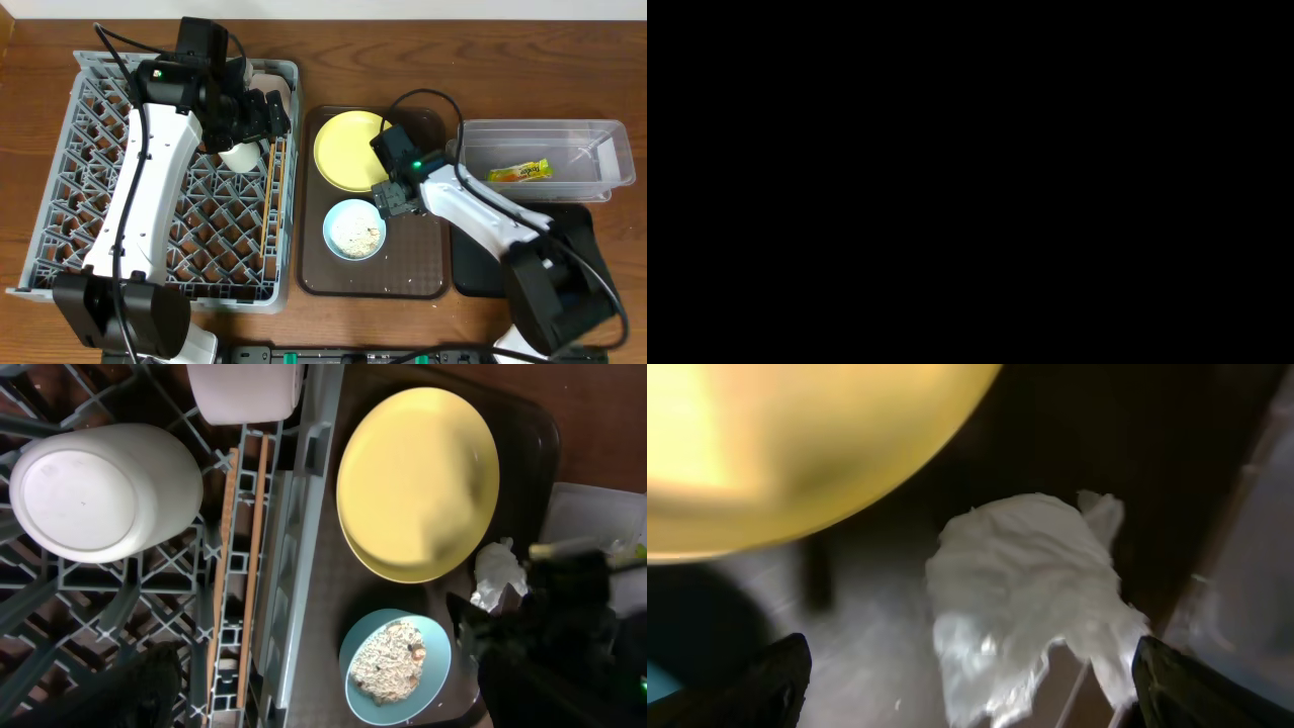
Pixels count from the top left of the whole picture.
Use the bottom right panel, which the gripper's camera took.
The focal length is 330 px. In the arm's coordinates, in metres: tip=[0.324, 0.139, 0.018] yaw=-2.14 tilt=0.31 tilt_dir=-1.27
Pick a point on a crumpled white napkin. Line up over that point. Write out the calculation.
Crumpled white napkin: at (1021, 586)
Spot straight below the gripper: (966, 664)
Offset right in the picture ≈ 0.017 m
Offset up in the picture ≈ 0.022 m
Picture right, in the arm's axes = (cos(yaw), sin(yaw)) = (cos(-2.14), sin(-2.14)) = (-0.539, -0.842)
Picture up, in the arm's axes = (-sin(yaw), cos(yaw)) = (0.842, -0.539)
Move = offset right × picture right + offset up × picture up = 0.017 × (-0.539, -0.842) + 0.022 × (0.842, -0.539) = (0.009, -0.026) m
Target = tip + move = (0.324, 0.139) + (0.009, -0.026) = (0.333, 0.113) m
Length of the move = √(0.009² + (-0.026)²) = 0.028 m
Lined up before the move (within 0.02 m)? 0.028 ≥ 0.02, so no
